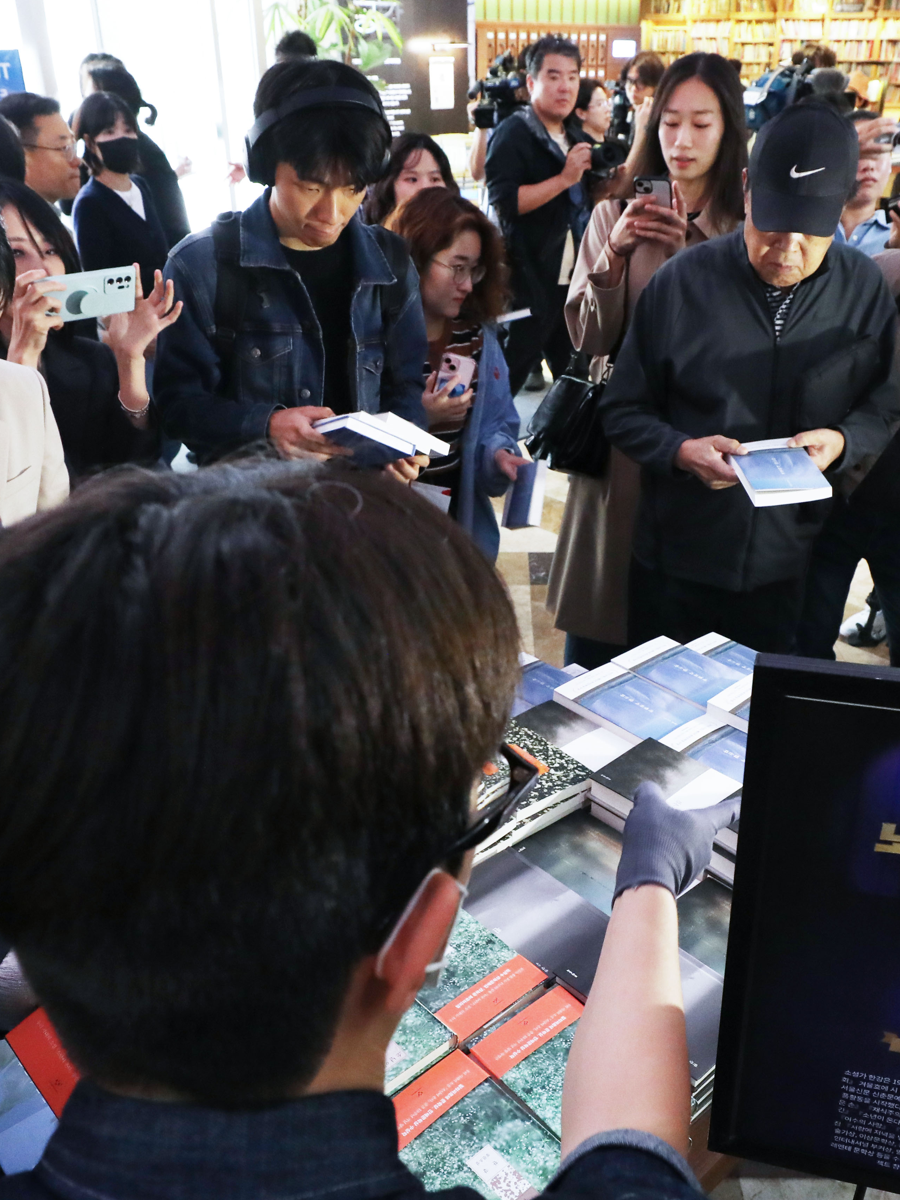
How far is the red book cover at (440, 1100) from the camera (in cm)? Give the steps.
Endpoints: (397, 1142), (485, 1070)
Actual size ≈ 13.5 cm
Apparent size = √((485 − 397)² + (1142 − 1070)²) = 114 px
Focal length ≈ 1030 px
Depth = focal length × actual size / apparent size = 1030 × 13.5 / 114 = 122.0 cm
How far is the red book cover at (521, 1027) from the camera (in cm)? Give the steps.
Endpoints: (482, 1064), (573, 995)
Actual size ≈ 14.3 cm
Apparent size = √((573 − 482)² + (1064 − 995)²) = 114 px
Depth = focal length × actual size / apparent size = 1030 × 14.3 / 114 = 129.2 cm
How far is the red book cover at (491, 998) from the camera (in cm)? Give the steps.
Endpoints: (449, 1029), (533, 963)
Actual size ≈ 13.7 cm
Apparent size = √((533 − 449)² + (1029 − 963)²) = 107 px
Depth = focal length × actual size / apparent size = 1030 × 13.7 / 107 = 131.9 cm
